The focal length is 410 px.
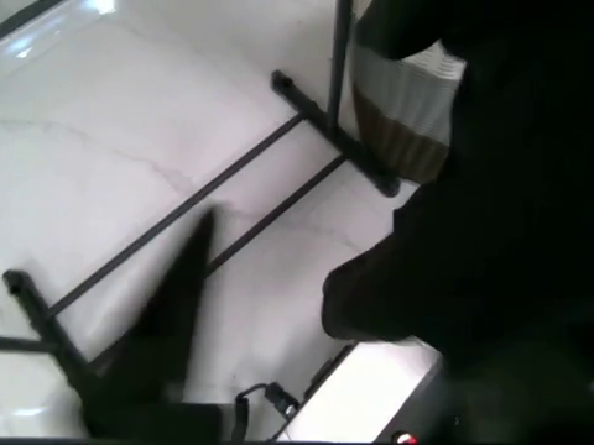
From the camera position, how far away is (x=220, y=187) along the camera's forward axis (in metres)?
0.860

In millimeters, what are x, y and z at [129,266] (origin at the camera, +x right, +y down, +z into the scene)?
(-338, 89, 796)

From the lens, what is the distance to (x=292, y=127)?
0.915 meters

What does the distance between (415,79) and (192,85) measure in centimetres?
57.2

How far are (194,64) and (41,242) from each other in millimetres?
542

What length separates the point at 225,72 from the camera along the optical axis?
974 mm

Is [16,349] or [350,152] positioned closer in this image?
[16,349]

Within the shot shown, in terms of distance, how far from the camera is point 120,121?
0.922 meters

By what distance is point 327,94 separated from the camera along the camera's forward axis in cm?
95.6

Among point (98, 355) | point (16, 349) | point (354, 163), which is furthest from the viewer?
point (354, 163)

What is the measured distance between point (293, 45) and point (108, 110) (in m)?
0.480

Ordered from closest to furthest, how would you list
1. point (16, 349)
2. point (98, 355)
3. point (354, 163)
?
point (16, 349) → point (98, 355) → point (354, 163)

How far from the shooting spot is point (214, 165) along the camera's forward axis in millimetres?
881

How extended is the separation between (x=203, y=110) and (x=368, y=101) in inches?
16.04

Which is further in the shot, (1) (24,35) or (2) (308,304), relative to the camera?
(1) (24,35)

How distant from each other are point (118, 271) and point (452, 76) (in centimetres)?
68.8

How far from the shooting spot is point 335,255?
0.808 metres

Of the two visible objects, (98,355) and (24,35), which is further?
(24,35)

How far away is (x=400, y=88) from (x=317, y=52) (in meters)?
0.438

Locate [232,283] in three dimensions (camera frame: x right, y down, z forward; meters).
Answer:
(-0.128, 0.120, 0.784)

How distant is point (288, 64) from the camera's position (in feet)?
3.228

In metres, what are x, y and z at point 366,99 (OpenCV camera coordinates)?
(0.125, -0.221, 0.724)

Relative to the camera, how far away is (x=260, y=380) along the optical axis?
2.361 feet
